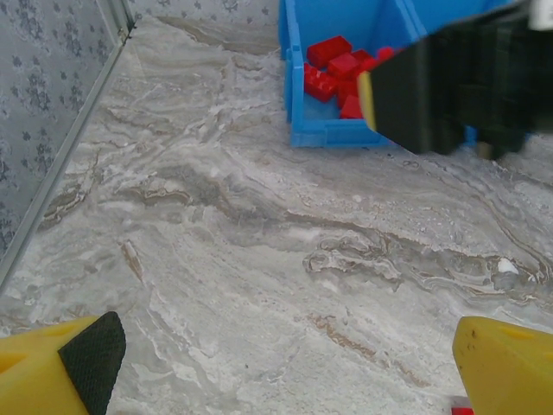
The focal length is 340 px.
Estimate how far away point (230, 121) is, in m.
0.46
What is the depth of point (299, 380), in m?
0.31
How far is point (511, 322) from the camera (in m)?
0.34
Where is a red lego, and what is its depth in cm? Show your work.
Pixel: (320, 84)
Opposite edges: (311, 94), (323, 72)
Apparent span = √((323 − 311)² + (94 − 72)²) = 25 px
Actual span ≈ 3.5 cm
Depth = focal length × actual span ÷ apparent span = 340 × 3.5 ÷ 25 = 47.6 cm
